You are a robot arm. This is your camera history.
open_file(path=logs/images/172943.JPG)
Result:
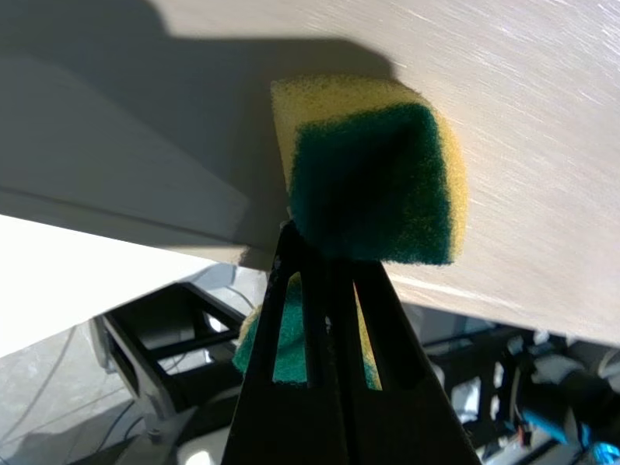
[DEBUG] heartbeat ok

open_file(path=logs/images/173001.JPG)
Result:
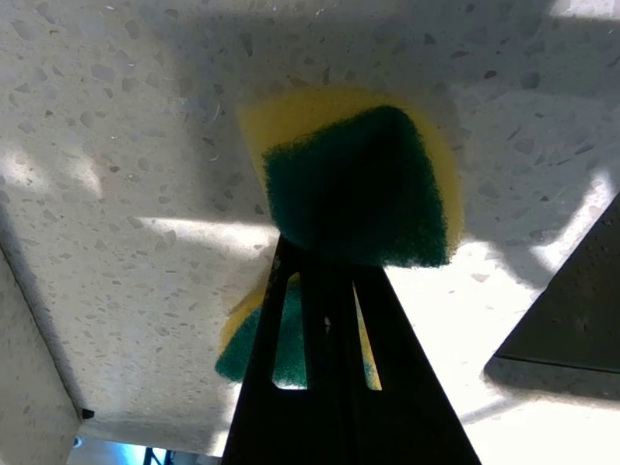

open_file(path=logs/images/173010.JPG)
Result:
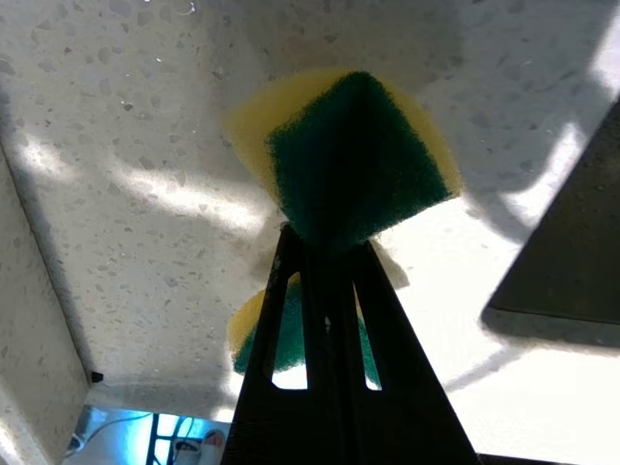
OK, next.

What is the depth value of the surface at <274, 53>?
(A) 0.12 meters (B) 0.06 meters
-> (A)
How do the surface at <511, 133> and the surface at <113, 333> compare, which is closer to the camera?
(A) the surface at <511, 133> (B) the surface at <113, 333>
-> (A)
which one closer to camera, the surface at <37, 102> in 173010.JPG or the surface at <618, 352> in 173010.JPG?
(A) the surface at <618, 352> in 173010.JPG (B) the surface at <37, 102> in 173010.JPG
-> (B)
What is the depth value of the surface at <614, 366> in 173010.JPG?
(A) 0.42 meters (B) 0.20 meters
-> (B)
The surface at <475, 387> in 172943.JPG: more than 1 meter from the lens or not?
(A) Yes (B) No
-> (B)
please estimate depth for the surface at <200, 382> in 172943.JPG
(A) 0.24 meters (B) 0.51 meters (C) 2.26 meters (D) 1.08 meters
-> (B)
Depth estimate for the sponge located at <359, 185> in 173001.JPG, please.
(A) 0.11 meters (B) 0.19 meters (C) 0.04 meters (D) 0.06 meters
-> (A)
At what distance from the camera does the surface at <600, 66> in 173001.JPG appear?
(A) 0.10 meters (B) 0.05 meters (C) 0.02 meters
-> (A)
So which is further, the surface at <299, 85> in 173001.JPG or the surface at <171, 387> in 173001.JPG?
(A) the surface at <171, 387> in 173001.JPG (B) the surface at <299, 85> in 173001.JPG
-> (A)
